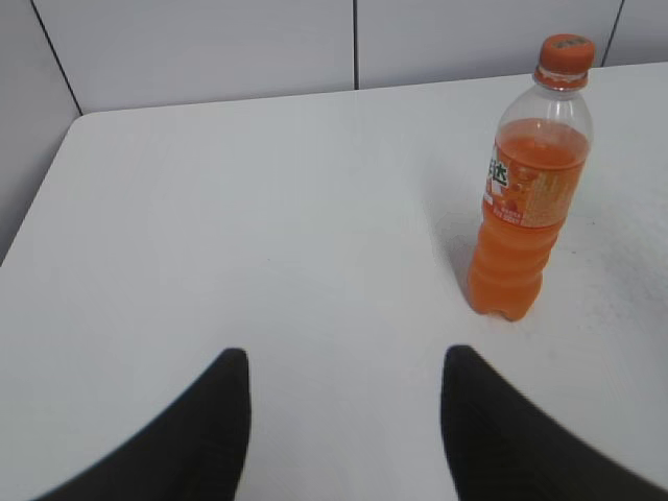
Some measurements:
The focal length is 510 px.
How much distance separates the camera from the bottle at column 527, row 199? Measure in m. Roughly 0.348 m.
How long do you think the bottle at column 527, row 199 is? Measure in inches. Roughly 8.8 in.
